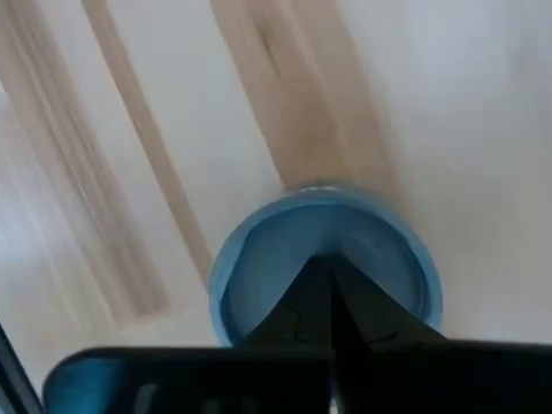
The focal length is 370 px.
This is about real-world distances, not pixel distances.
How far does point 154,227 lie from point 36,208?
0.052 metres

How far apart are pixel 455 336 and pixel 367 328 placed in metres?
0.082

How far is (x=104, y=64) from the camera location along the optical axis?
13.5cm

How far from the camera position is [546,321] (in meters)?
0.121

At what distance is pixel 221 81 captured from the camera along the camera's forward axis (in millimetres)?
128

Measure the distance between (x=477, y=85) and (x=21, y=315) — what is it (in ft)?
0.650

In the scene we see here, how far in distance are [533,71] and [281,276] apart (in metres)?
0.103

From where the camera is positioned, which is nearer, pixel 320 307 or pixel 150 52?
pixel 320 307

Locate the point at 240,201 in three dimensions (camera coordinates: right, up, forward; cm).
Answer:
(-1.3, 0.2, 13.4)

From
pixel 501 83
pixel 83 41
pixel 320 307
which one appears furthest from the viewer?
pixel 83 41

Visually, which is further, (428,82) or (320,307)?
(428,82)

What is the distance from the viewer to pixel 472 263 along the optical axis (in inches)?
4.82

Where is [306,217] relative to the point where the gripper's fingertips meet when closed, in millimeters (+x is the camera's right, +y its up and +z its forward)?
(-3, 15, 15)

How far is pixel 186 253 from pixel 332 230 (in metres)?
0.057

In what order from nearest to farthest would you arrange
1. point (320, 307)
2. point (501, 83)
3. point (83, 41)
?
point (320, 307)
point (501, 83)
point (83, 41)

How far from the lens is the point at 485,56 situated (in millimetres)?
112

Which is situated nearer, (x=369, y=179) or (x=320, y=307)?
(x=320, y=307)

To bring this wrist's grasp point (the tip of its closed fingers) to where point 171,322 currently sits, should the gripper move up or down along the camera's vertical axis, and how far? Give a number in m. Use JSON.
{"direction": "down", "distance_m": 0.027}

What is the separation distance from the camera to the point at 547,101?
0.111m

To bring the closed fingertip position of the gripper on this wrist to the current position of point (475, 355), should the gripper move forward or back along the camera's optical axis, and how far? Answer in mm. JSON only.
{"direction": "back", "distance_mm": 74}

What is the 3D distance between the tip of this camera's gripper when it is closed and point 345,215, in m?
0.023

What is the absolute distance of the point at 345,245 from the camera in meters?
0.124

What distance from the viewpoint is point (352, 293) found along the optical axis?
7.7cm

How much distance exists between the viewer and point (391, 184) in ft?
0.405

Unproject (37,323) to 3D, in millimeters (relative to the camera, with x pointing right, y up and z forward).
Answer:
(-102, -50, 159)

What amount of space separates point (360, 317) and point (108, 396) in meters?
0.045

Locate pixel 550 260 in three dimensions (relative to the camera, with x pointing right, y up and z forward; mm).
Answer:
(90, -18, 118)
